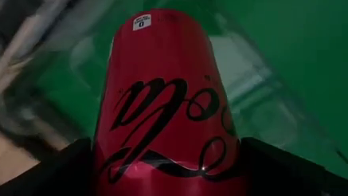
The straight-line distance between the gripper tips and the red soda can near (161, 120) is 2.8 centimeters.
